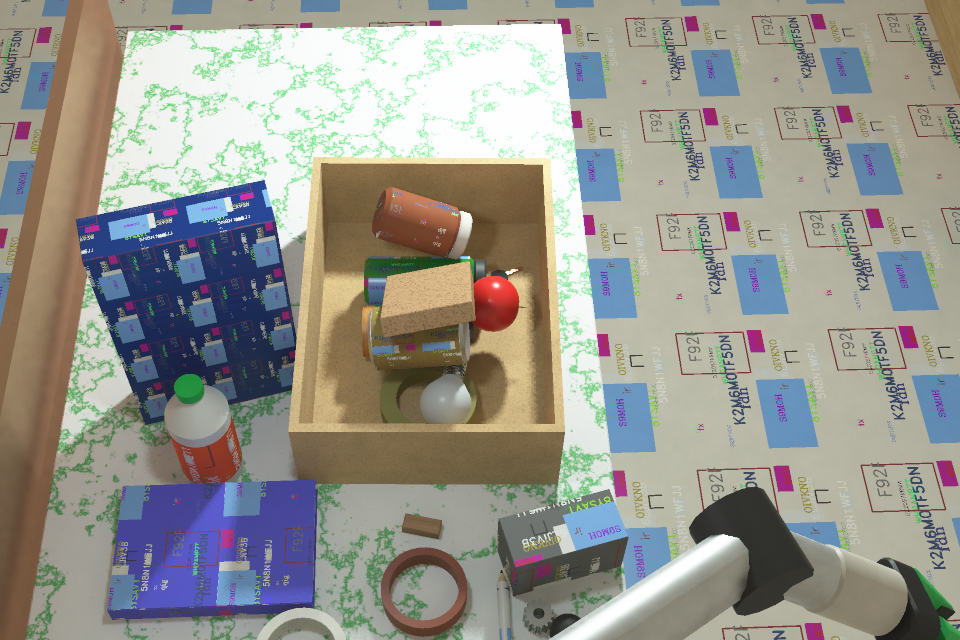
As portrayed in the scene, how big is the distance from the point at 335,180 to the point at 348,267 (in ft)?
0.374

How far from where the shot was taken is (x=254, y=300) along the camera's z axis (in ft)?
4.579

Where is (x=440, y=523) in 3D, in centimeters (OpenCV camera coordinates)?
(-4.5, 22.9, 144.3)

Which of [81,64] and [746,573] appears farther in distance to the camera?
[81,64]

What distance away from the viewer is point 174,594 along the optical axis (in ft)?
4.517

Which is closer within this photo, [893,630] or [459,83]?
[893,630]

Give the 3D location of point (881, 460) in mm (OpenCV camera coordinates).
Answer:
(779, 273, 2487)

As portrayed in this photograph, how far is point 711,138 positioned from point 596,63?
1.156 ft

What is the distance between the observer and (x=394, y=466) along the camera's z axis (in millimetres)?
1451

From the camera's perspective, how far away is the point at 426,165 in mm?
1616

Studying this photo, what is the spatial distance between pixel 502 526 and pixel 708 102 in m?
1.894

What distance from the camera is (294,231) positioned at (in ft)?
5.580

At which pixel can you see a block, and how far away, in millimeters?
(422,526), 1441 millimeters

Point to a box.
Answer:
[194,294]

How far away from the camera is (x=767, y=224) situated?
282.5 cm

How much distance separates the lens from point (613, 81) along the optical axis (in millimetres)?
3075

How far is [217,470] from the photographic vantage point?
4.728 feet

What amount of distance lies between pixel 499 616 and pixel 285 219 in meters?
0.627

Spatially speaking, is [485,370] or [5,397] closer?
[5,397]
